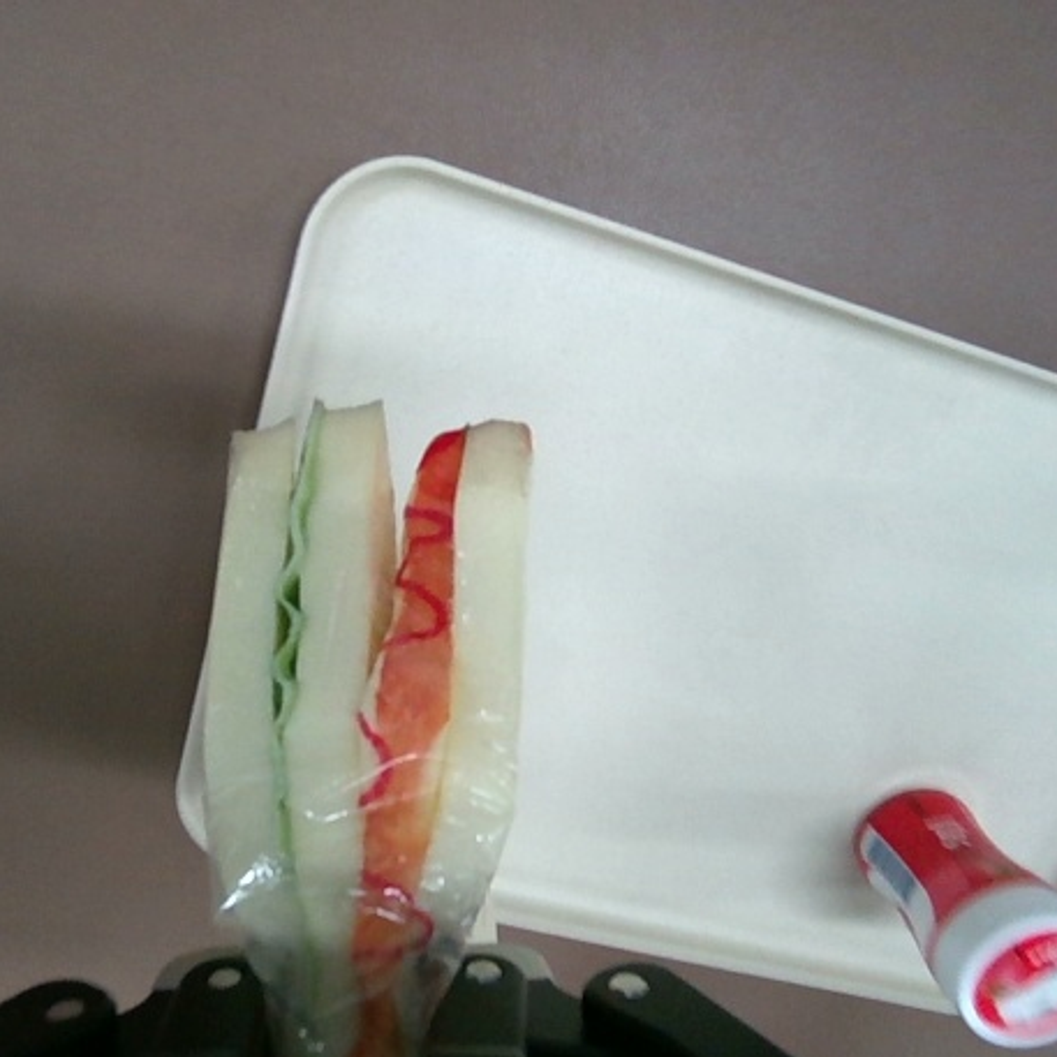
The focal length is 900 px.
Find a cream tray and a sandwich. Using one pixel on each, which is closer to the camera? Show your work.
Cream tray: pixel (732, 533), depth ≈ 33.2 cm
Sandwich: pixel (364, 697), depth ≈ 11.8 cm
Compare the depths: 11.8 < 33.2
Closer to the camera: sandwich
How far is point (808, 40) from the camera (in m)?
0.284
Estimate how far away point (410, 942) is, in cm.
11.4
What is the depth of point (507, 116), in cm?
28.6
